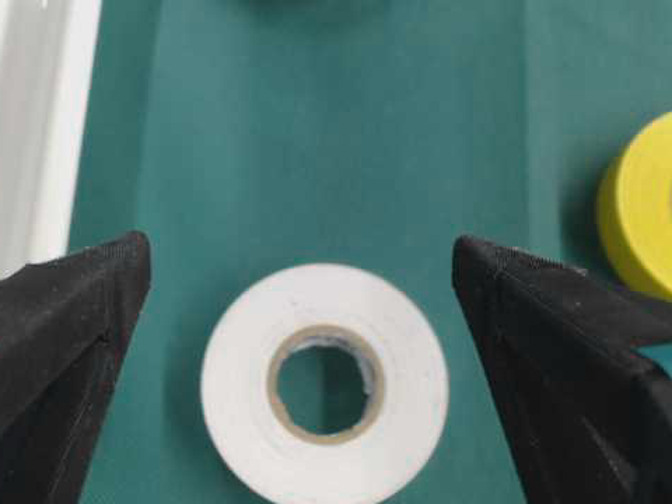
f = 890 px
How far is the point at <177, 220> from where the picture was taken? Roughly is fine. 305 millimeters.
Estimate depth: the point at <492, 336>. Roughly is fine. 148 millimeters.
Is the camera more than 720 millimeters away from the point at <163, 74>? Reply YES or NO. NO.
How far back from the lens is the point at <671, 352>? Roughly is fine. 100 millimeters.
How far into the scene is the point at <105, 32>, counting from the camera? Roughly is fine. 322 millimeters.
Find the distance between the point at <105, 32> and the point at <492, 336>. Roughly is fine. 226 millimeters.
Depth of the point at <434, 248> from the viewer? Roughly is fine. 313 millimeters.
